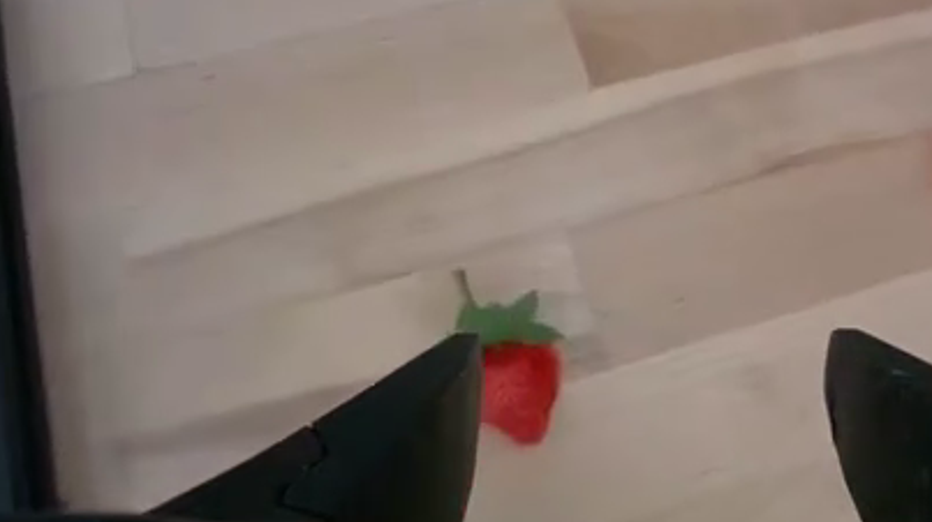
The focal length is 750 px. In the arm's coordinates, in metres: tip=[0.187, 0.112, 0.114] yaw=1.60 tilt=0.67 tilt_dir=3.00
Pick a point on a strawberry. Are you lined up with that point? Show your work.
Strawberry: at (512, 382)
Going straight down, the gripper lands at: (550, 423)
Offset right in the picture ≈ -0.012 m
Offset up in the picture ≈ 0.010 m
Picture right, in the arm's axes = (cos(yaw), sin(yaw)) = (cos(1.60), sin(1.60)) = (-0.029, 1.000)
Picture up, in the arm's axes = (-sin(yaw), cos(yaw)) = (-1.000, -0.029)
Move = offset right · picture right + offset up · picture up = -0.012 · (-0.029, 1.000) + 0.010 · (-1.000, -0.029) = (-0.010, -0.012) m
Target = tip + move = (0.187, 0.112) + (-0.010, -0.012) = (0.177, 0.100) m
Length of the move = √((-0.010)² + (-0.012)²) = 0.016 m
Lined up (within 0.02 m)? 0.016 < 0.02, so yes
